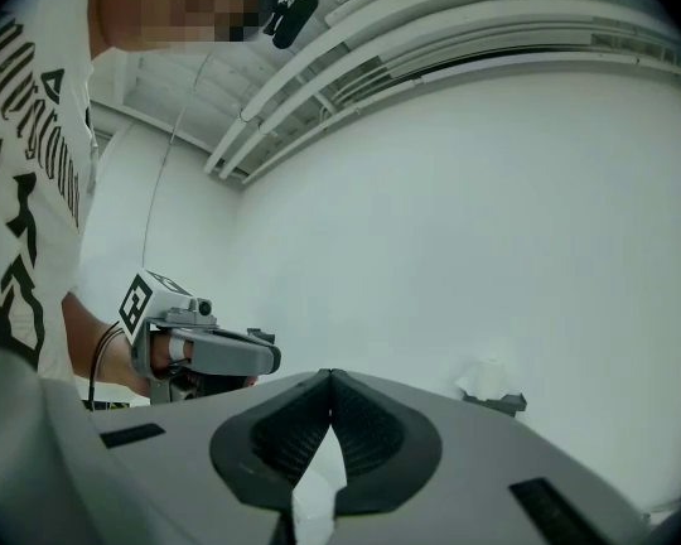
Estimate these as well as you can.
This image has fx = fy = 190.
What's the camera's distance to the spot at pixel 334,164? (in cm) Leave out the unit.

107

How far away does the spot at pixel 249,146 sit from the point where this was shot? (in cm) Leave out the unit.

134

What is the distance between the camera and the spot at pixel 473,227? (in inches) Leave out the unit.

23

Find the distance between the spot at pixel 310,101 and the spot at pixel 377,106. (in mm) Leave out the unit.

711

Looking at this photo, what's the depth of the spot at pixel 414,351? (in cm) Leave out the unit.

60

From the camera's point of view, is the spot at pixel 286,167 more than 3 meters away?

Nope.

